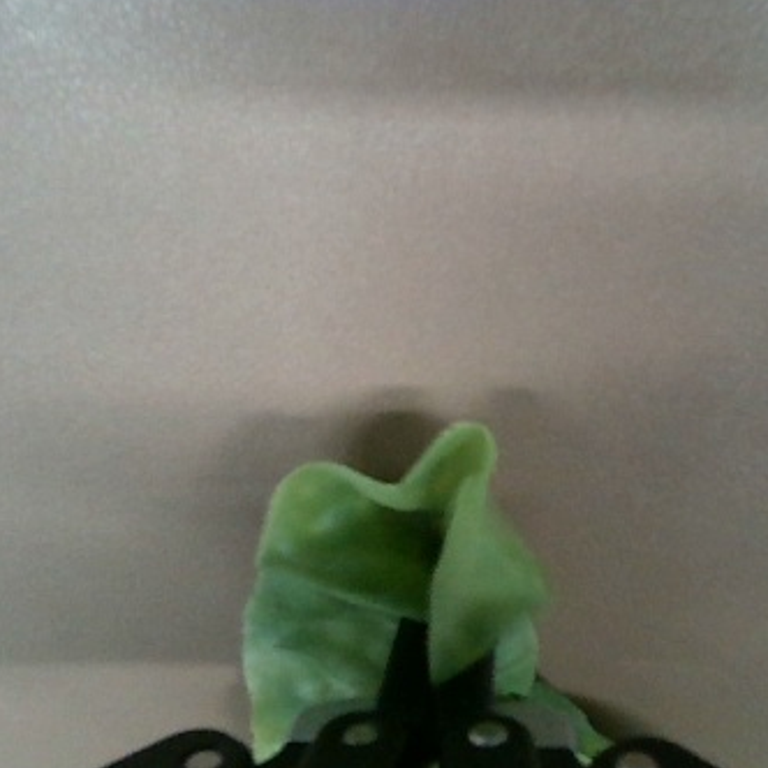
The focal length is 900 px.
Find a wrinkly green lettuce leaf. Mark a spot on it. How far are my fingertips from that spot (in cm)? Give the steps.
Where the fingertips would meet: pixel (446, 693), depth ≈ 16.4 cm
Wrinkly green lettuce leaf: pixel (364, 554), depth ≈ 13.8 cm
Forward = object depth − fingertip depth = 13.8 − 16.4 = -2.6 cm
Right of the fingertips ≈ -1.1 cm
Down from the fingertips ≈ -3.2 cm
Total distance = √(forward² + right² + down²) = √((-2.6)² + (-1.1)² + (-3.2)²) = 4.3 cm
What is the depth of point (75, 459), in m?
0.141
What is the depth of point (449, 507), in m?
0.135
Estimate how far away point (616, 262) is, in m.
0.132
